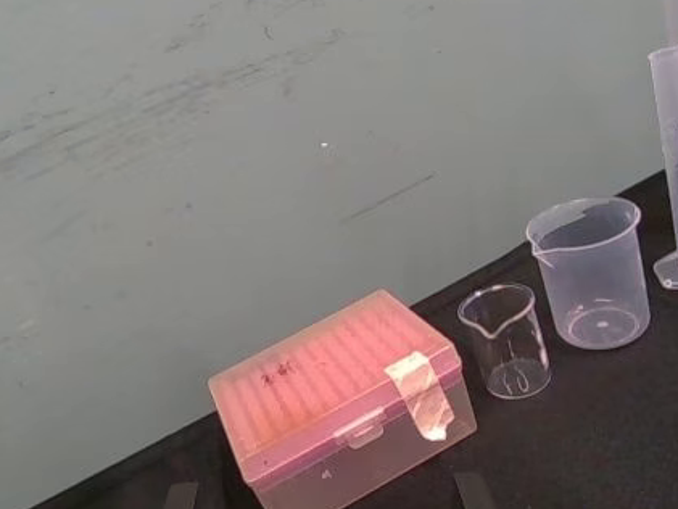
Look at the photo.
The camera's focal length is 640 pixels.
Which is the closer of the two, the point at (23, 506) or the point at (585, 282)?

The point at (585, 282)

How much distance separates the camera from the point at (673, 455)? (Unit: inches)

About 10.6 inches

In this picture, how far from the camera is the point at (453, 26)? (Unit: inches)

About 26.5 inches

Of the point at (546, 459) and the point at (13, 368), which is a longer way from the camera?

The point at (13, 368)

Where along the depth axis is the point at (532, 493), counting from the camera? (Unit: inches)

About 11.3 inches

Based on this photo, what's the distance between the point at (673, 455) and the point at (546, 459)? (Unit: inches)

About 2.1 inches

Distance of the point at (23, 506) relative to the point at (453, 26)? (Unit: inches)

About 27.2 inches

